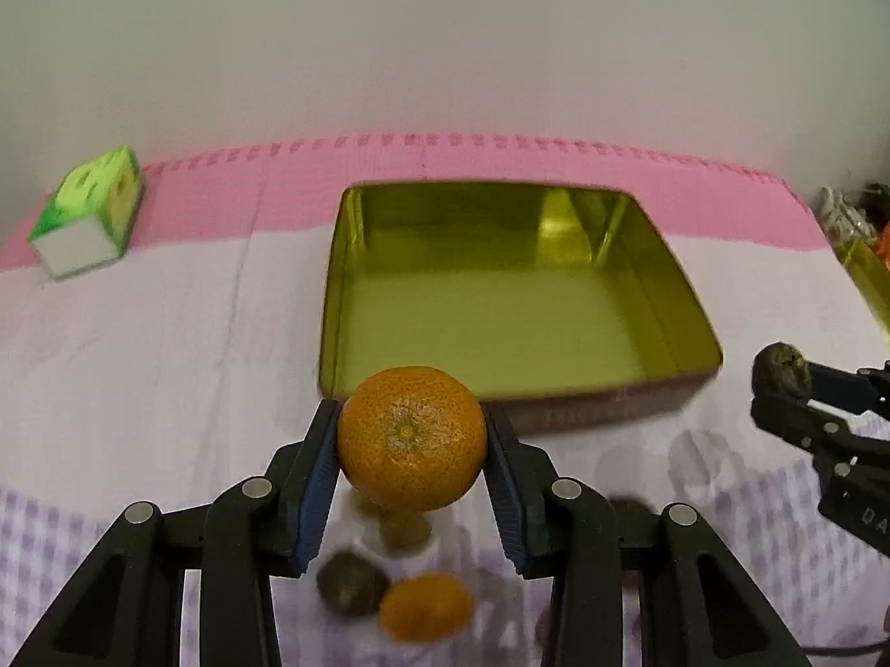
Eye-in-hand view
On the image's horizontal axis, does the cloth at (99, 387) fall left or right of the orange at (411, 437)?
left
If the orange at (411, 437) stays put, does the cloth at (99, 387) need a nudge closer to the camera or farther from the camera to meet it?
closer
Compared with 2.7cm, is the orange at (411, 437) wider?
yep
